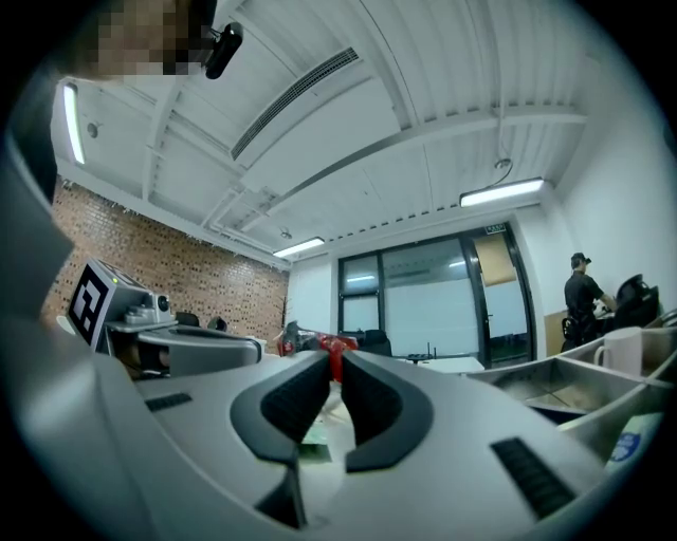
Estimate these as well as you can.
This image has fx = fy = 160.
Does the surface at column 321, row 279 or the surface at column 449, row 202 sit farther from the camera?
The surface at column 321, row 279, I'd say.

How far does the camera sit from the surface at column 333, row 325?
That's 3.23 meters.

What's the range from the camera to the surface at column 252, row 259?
It's about 3.48 meters away.

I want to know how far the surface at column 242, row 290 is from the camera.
Approximately 3.18 meters.

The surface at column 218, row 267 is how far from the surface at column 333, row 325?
About 2.67 meters apart.

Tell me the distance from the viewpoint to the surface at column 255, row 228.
It's about 2.89 meters away.

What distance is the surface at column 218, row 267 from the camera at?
2.80 meters, roughly.

